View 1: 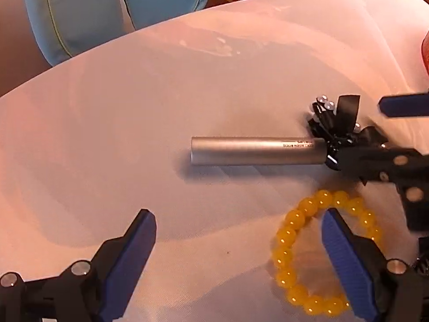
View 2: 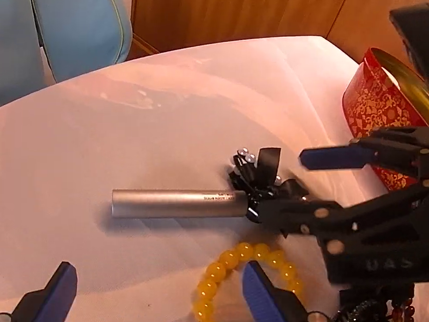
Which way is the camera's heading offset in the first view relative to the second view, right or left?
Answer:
left
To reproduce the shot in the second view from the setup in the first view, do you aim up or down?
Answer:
up
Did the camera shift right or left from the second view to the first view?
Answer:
left
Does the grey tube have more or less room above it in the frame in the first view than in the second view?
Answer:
less
